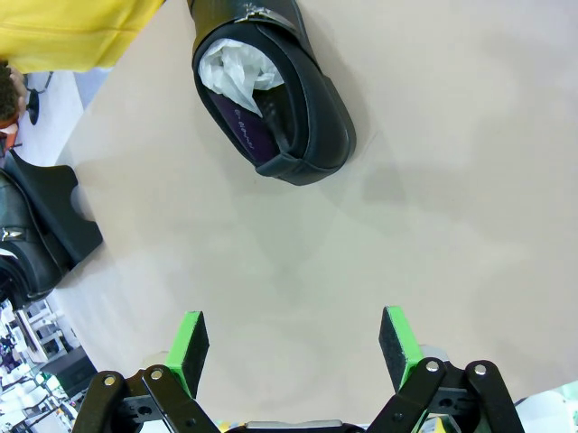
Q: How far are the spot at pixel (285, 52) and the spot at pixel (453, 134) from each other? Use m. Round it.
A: 0.14m
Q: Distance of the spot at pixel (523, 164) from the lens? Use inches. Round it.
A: 8in
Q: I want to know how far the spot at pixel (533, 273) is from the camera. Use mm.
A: 227mm
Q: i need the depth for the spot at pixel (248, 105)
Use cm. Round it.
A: 24cm
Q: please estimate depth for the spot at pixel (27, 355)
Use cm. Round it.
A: 218cm
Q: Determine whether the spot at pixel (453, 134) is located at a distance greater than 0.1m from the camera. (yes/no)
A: Yes
